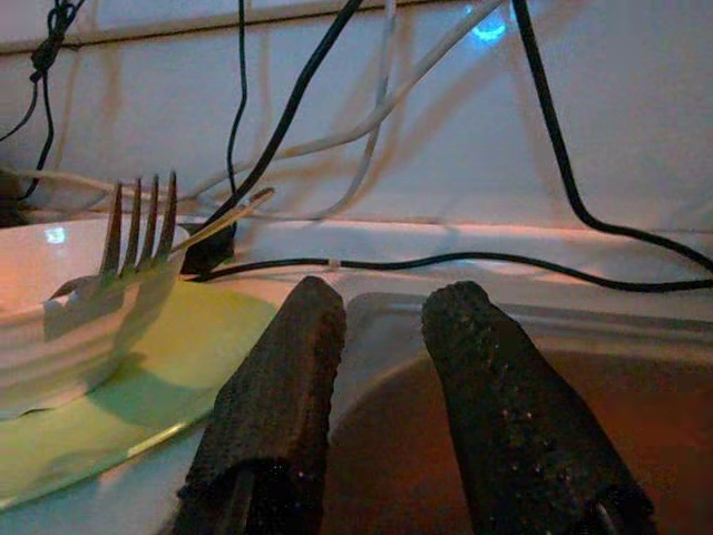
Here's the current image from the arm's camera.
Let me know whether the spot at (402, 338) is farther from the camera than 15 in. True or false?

false

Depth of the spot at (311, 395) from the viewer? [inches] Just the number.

2.7

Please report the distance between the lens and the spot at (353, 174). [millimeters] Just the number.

357

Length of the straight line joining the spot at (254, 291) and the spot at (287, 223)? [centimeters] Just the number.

7.6

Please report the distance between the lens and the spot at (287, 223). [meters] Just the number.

0.390

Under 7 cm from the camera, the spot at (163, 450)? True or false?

false

